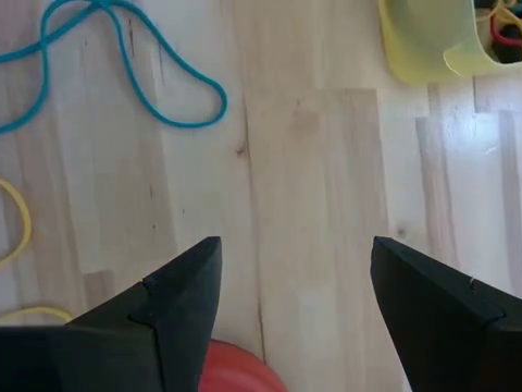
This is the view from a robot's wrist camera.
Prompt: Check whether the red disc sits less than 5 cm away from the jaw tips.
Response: nope

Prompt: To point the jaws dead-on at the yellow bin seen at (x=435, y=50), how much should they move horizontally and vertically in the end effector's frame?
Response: 7.7 cm to the right, then 6.2 cm up

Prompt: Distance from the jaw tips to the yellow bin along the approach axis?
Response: 10.6 cm

